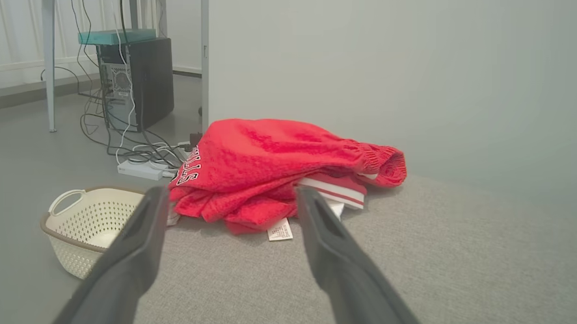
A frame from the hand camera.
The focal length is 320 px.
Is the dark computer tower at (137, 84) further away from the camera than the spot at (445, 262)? Yes.
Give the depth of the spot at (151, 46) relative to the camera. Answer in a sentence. I'd estimate 55.5 inches.
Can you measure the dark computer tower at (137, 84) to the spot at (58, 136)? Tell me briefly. About 17.4 inches apart.
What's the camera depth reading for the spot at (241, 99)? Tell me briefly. Depth: 36.4 inches.
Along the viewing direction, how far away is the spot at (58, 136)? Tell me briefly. 52.6 inches from the camera.
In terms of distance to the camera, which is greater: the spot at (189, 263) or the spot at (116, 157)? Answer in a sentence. I'd go with the spot at (116, 157).
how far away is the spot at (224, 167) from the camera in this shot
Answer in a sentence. I'd estimate 13.5 inches.
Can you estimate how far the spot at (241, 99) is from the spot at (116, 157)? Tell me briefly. About 27.2 inches, straight-line.
